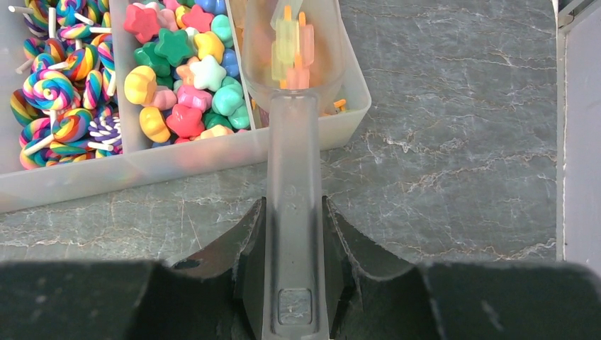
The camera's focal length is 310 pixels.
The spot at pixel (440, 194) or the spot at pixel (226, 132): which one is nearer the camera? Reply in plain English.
Comparing the spot at pixel (440, 194) and the spot at pixel (226, 132), the smaller distance from the camera belongs to the spot at pixel (226, 132).
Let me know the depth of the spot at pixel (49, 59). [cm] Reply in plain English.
The image puts the spot at pixel (49, 59) at a depth of 19.4 centimeters.
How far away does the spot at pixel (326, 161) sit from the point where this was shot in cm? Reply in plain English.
The z-distance from the camera to the spot at pixel (326, 161) is 23.1 centimeters.
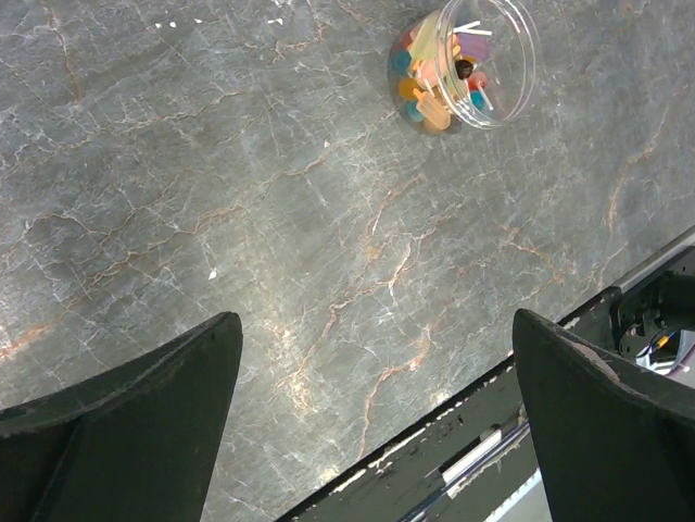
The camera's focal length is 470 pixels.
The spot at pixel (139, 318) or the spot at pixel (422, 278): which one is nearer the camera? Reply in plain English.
Comparing the spot at pixel (139, 318) and the spot at pixel (422, 278), the smaller distance from the camera belongs to the spot at pixel (139, 318).
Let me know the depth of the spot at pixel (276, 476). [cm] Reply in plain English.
The image puts the spot at pixel (276, 476) at a depth of 29.5 centimeters.
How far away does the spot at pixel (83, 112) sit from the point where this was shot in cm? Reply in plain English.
The z-distance from the camera to the spot at pixel (83, 112) is 23.2 centimeters.
